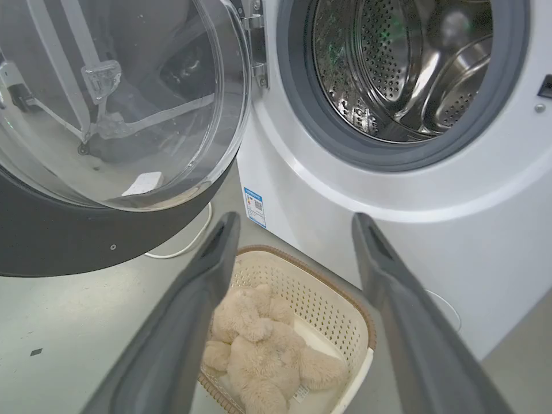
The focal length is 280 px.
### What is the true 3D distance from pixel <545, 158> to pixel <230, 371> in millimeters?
510

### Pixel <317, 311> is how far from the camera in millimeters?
537

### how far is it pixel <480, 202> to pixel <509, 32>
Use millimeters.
191

